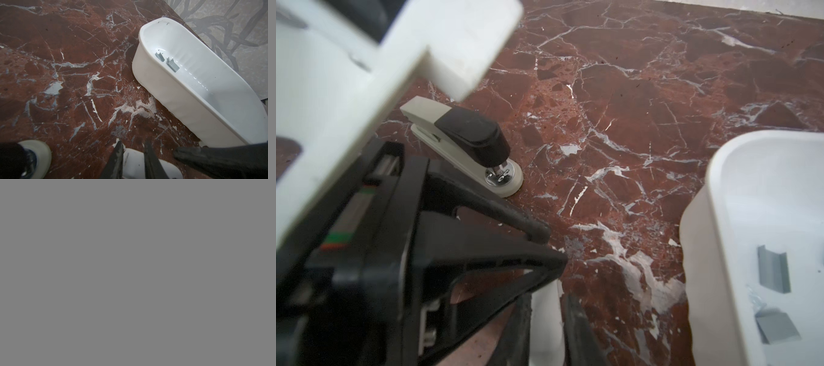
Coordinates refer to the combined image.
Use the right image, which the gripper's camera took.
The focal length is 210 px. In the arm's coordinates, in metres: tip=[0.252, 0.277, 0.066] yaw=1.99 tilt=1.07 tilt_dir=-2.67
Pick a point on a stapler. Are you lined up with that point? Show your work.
Stapler: pixel (462, 139)
Where the gripper would land if lowered vertically: (550, 311)
Error right in the picture ~ -0.060 m
Error up in the picture ~ 0.101 m
Picture right, in the arm's axes = (cos(yaw), sin(yaw)) = (cos(1.99), sin(1.99)) = (-0.407, 0.913)
Picture up, in the arm's axes = (-sin(yaw), cos(yaw)) = (-0.913, -0.407)
Move = error right * picture right + error up * picture up = -0.060 * (-0.407, 0.913) + 0.101 * (-0.913, -0.407) = (-0.068, -0.096) m
New position = tip + move = (0.252, 0.277) + (-0.068, -0.096) = (0.184, 0.181) m
Length of the move = sqrt((-0.068)**2 + (-0.096)**2) = 0.118 m
Lined up (within 0.02 m)? 0.118 >= 0.02, so no
